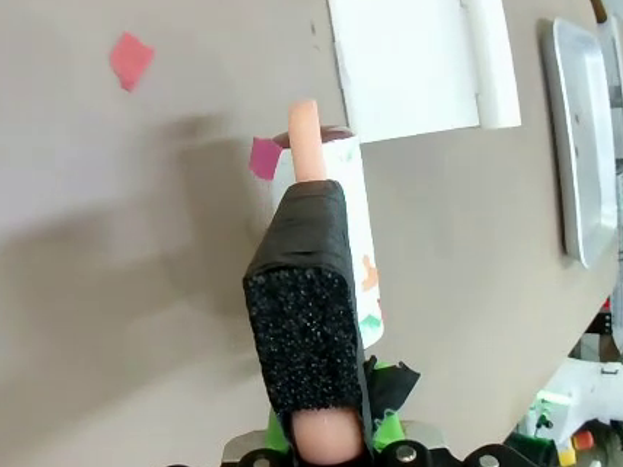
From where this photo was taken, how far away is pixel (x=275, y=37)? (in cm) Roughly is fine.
About 29 centimeters.
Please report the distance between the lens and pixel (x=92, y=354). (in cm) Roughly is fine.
About 21 centimeters.
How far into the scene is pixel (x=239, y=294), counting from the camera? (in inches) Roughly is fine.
About 11 inches.
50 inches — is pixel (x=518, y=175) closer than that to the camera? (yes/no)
Yes.
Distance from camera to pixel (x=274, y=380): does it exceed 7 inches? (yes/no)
No.
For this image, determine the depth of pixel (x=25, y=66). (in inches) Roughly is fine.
About 8 inches.
